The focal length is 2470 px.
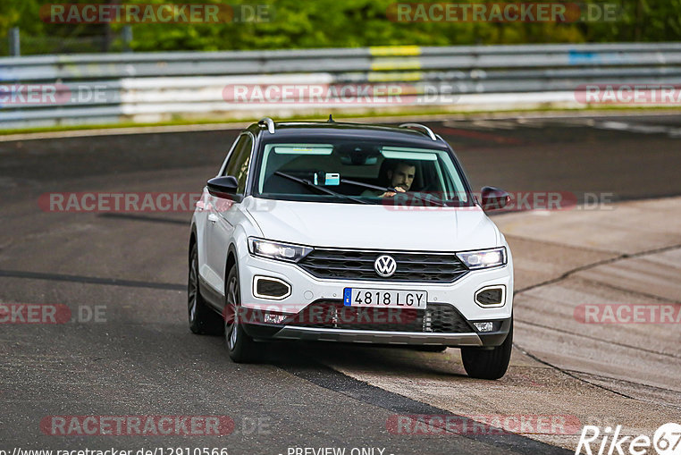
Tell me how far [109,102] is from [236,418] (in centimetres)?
3374

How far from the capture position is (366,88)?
175 feet

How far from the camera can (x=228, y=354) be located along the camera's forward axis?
18.1 metres

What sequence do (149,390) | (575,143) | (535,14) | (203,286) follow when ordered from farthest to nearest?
(535,14), (575,143), (203,286), (149,390)

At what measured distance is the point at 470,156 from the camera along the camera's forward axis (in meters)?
42.8

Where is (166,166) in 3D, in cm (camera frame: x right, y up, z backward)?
(-271, 95, -3849)

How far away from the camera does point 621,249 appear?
1198 inches

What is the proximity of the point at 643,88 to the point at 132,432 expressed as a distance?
4815 cm

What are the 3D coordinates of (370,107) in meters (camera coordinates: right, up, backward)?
(0.64, 2.57, -53.00)

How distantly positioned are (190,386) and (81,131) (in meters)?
30.4

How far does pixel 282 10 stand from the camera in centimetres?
6961

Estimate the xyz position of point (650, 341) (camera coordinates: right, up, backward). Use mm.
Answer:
(3029, -1110, -24117)

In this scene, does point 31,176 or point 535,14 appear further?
point 535,14

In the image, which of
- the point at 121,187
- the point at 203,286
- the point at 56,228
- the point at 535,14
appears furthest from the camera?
the point at 535,14

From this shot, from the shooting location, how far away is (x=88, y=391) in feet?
50.3

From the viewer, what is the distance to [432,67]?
54654mm

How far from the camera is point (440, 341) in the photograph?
1663 cm

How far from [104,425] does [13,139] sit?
1181 inches

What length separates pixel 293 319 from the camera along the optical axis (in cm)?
1645

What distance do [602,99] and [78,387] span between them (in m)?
45.4

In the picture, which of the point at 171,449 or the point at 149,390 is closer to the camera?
the point at 171,449

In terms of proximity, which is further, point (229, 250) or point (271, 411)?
point (229, 250)

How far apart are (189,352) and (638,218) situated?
54.5ft
